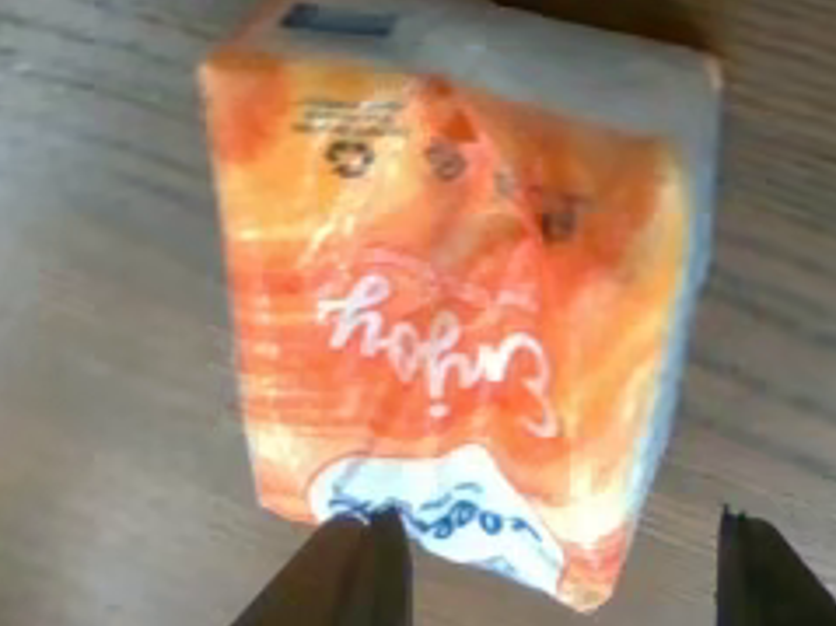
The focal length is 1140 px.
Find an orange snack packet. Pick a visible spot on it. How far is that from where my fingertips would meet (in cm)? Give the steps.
Where the fingertips would meet: at (529, 584), depth ≈ 9.5 cm
Orange snack packet: at (459, 141), depth ≈ 11.0 cm
Ahead = object depth − fingertip depth = 11.0 − 9.5 = 1.5 cm
Right of the fingertips ≈ -0.7 cm
Down from the fingertips ≈ -3.7 cm
Distance = √(ahead² + right² + down²) = √(1.5² + (-0.7)² + (-3.7)²) = 4.1 cm
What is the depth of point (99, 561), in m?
0.229
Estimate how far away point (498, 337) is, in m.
0.119
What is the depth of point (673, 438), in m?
0.159
